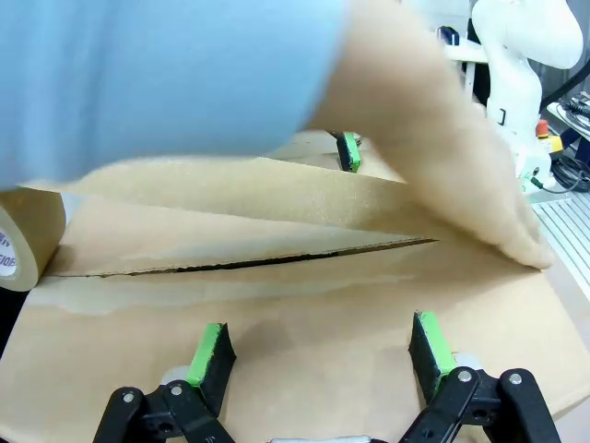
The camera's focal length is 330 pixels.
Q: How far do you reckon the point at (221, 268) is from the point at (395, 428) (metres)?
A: 0.224 m
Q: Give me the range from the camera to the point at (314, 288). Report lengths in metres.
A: 0.315 m
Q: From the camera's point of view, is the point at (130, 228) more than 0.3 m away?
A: yes
